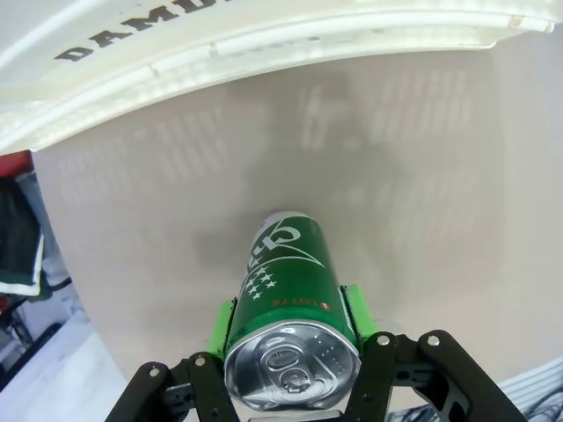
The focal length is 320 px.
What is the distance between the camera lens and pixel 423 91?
19.8 cm

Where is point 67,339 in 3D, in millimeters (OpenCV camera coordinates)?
(-1061, 608, 1236)

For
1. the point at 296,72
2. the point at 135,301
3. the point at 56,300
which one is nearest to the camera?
the point at 296,72

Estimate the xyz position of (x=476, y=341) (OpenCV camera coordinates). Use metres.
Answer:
(0.191, 0.124, 0.259)

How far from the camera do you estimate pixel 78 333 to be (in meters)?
1.287

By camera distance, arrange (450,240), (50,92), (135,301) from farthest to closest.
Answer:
1. (135,301)
2. (450,240)
3. (50,92)

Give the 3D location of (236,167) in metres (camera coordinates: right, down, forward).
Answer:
(-0.033, -0.035, 0.224)

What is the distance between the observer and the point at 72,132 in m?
0.219

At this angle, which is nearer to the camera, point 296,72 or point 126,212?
point 296,72

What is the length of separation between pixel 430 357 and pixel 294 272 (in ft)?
0.222

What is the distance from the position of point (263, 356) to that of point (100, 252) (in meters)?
0.219

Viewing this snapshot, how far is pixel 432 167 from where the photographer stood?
214mm

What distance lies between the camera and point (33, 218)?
0.821 meters

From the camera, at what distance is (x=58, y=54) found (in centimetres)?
7.1

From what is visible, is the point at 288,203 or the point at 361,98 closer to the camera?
the point at 361,98

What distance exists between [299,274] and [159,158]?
15.2 centimetres

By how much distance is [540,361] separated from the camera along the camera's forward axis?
0.871 feet

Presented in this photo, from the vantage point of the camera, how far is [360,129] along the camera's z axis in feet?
0.690

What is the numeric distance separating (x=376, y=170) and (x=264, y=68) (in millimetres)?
104

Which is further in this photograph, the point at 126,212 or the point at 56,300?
the point at 56,300

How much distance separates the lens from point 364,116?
0.680 feet

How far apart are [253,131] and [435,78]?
13.6cm

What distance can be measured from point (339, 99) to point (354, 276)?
0.134 meters
